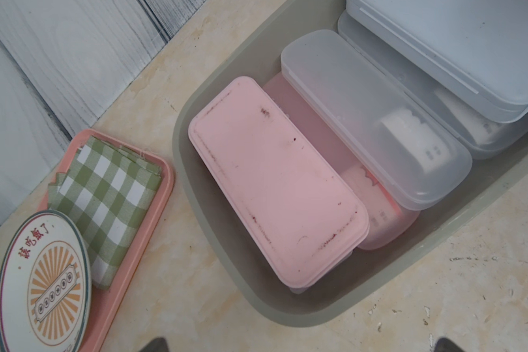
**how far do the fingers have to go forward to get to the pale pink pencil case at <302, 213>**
12.9 cm

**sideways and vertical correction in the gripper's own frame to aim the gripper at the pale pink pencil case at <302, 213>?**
Right by 1.0 cm; down by 2.8 cm

